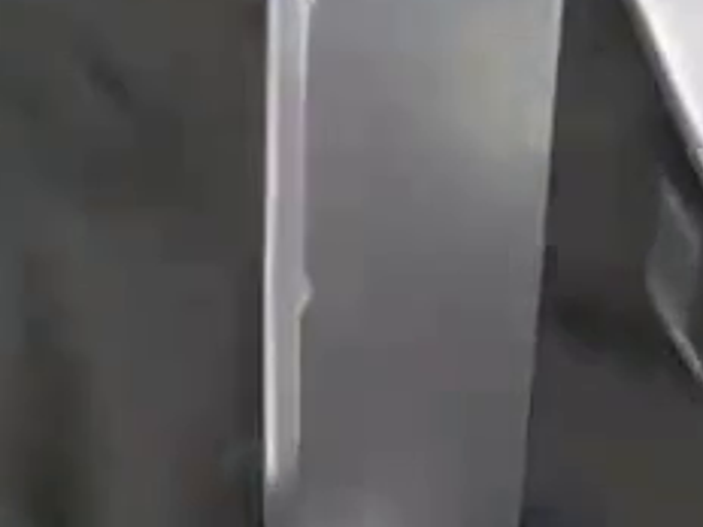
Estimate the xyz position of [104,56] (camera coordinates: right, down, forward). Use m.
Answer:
(-0.070, -0.059, 0.276)

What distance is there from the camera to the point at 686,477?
0.823ft

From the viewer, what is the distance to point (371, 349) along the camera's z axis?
0.252ft

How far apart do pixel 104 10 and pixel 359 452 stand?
0.755 ft

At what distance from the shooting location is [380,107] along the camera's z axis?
0.239 ft

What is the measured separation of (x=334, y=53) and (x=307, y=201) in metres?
0.011

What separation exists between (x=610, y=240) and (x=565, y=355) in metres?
0.032

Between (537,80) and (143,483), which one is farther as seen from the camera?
(143,483)

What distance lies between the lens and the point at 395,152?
0.074 metres

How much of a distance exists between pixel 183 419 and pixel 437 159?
0.659 ft

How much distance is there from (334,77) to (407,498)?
3.4cm

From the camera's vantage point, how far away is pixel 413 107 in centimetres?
7.3

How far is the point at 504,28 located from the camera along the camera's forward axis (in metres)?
0.073

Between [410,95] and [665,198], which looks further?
[665,198]

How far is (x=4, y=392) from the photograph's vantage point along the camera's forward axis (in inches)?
10.45

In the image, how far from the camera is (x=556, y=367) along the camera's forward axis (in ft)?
0.842

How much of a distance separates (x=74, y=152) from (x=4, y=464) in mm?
89

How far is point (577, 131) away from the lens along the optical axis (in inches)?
10.48

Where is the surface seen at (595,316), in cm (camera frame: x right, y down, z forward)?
(6.2, 1.4, 25.9)

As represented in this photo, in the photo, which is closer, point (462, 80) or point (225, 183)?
point (462, 80)

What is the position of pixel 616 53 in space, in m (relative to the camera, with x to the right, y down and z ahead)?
(0.069, -0.055, 0.266)
